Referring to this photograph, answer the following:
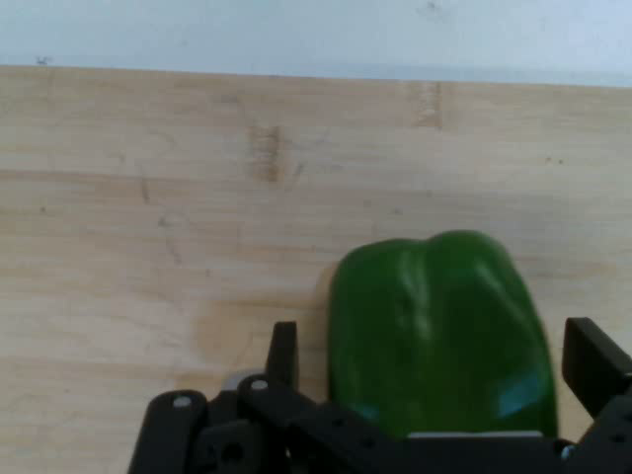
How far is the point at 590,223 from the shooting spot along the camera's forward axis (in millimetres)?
248

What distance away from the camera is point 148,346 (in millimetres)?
236

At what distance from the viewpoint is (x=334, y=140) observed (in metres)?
0.25

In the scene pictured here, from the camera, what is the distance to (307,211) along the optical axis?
0.25 m

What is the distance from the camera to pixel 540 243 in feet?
0.81

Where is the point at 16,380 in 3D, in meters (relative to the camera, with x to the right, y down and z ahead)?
(-0.117, 0.056, 0.234)

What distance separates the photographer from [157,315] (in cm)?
23.9

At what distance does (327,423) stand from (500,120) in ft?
0.61

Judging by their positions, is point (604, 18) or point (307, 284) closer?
point (307, 284)

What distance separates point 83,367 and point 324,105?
14.5 cm

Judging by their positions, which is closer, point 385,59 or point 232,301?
point 232,301

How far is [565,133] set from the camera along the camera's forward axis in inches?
10.13

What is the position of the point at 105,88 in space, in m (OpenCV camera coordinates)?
(-0.091, -0.064, 0.259)

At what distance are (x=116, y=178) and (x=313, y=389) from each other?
0.12 metres

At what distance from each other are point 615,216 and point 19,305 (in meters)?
0.24

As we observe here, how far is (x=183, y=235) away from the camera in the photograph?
246mm

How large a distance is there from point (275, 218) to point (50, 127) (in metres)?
0.10

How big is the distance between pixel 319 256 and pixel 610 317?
118 mm

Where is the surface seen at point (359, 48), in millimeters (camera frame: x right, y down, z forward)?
(20, -85, 271)

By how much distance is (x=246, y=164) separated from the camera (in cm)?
25.1
